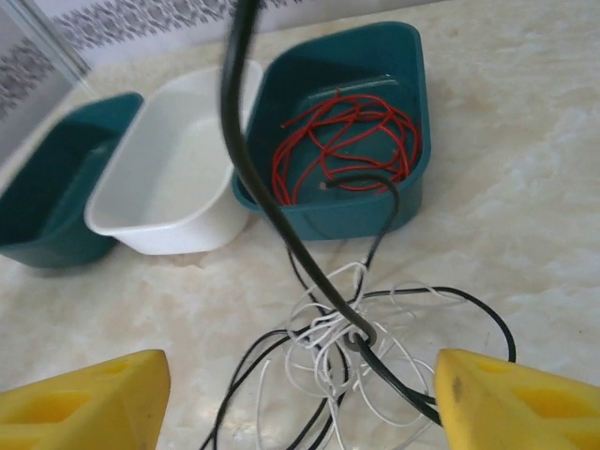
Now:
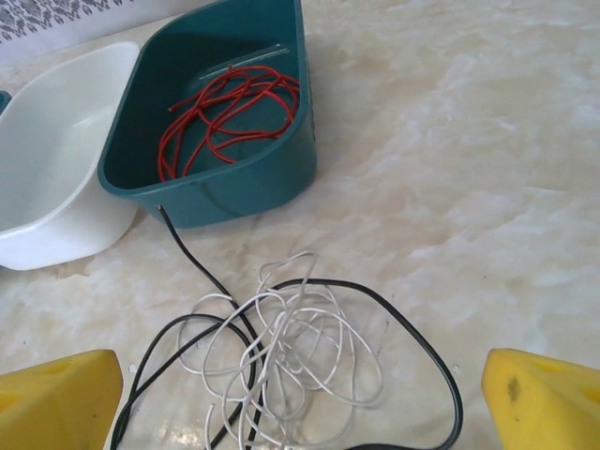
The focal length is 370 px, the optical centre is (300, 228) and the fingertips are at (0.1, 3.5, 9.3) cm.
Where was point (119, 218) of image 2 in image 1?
[236, 223]
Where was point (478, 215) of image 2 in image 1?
[578, 271]
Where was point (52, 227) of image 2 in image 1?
[187, 226]
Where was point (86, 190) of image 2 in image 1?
[221, 197]
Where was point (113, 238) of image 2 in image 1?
[228, 239]
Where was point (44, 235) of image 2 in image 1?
[178, 232]
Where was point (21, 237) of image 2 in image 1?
[162, 231]
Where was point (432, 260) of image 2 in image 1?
[529, 307]
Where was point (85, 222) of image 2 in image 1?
[212, 224]
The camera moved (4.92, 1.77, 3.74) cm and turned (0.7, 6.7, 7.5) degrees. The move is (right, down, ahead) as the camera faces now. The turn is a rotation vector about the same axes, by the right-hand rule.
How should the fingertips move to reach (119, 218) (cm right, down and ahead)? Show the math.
Same point in image 1: (236, 223)
Lens distortion: small
With the camera's turn undone = (236, 223) rotated by (-0.7, -6.7, -7.5) degrees = (191, 239)
Parallax in x = 191 - 119 = 72 px
Pixels from centre = 191 - 300 = -109 px
Depth = (focal length * move right - pixels from centre * move ahead) / parallax = (370 * 4.92 - (-109) * 3.74) / 72 = (1820.4 - (-407.66)) / 72 = 2228.06 / 72 = 30.9 cm
Right of the camera = (x - centre x) * depth / focal length = (119 - 300) * 30.9 / 370 = -15.1 cm
Down from the camera = (y - centre y) * depth / focal length = (218 - 228) * 30.9 / 370 = -0.8 cm
Offset = (right, down, depth) - fingertips = (-15.1, -0.8, 30.9) - (0.1, 3.5, 9.3) = (-15.2, -4.3, 21.6) cm
Between the fingers? no
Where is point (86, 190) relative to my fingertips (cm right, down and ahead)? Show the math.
Same point in image 1: (221, 197)
Lens distortion: small
With the camera's turn undone = (221, 197) rotated by (-0.7, -6.7, -7.5) degrees = (171, 214)
Parallax in x = 171 - 86 = 85 px
Pixels from centre = 171 - 300 = -129 px
Depth = (focal length * move right - pixels from centre * move ahead) / parallax = (370 * 4.92 - (-129) * 3.74) / 85 = (1820.4 - (-482.46)) / 85 = 2302.86 / 85 = 27.1 cm
Right of the camera = (x - centre x) * depth / focal length = (86 - 300) * 27.1 / 370 = -15.7 cm
Down from the camera = (y - centre y) * depth / focal length = (190 - 228) * 27.1 / 370 = -2.8 cm
Offset = (right, down, depth) - fingertips = (-15.7, -2.8, 27.1) - (0.1, 3.5, 9.3) = (-15.8, -6.3, 17.8) cm
Between the fingers? no
